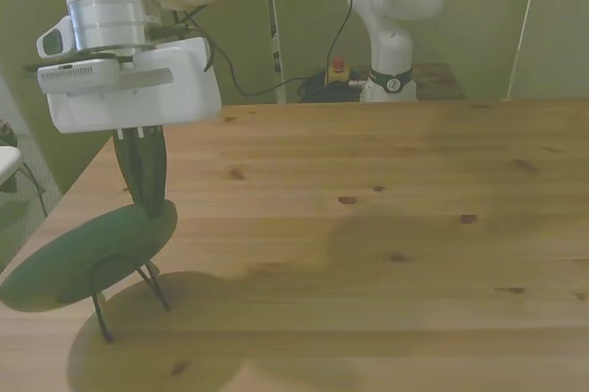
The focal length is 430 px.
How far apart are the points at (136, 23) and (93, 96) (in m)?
0.095
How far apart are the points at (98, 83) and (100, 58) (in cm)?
2.9
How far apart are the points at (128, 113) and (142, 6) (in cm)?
10.7
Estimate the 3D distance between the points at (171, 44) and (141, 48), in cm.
3.6
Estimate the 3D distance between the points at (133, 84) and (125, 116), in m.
0.035
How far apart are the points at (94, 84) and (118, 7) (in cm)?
9.2
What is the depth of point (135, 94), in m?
0.425
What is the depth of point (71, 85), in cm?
45.5
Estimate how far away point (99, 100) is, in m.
0.442
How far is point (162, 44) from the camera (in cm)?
40.6
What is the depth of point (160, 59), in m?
0.409
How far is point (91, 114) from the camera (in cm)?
44.8
